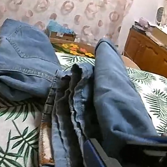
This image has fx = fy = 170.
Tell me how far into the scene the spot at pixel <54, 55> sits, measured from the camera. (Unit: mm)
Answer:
391 millimetres
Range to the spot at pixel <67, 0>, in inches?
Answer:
75.4 inches
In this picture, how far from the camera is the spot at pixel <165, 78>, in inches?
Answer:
26.8 inches
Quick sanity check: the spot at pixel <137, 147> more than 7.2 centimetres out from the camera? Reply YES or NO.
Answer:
YES
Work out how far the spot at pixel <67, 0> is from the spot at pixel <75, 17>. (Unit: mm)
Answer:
241 millimetres
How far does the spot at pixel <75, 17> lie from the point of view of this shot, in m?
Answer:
2.050 metres
